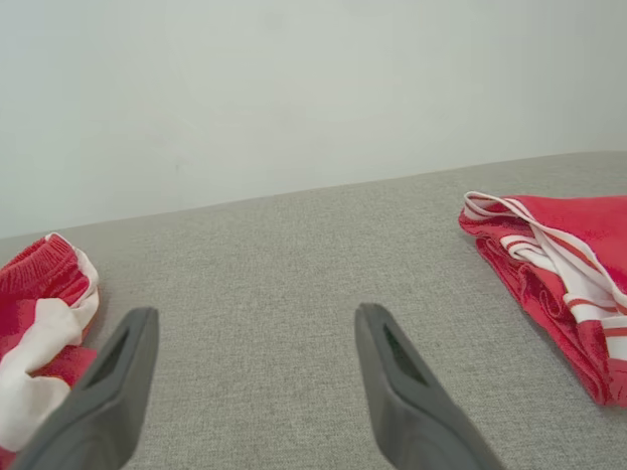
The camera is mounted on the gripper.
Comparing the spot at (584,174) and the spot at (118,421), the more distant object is the spot at (584,174).
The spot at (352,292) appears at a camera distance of 29.7 cm.
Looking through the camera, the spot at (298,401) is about 22.6 cm away.
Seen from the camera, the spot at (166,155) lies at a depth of 64.8 cm.
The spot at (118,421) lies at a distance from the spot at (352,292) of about 22.5 cm.
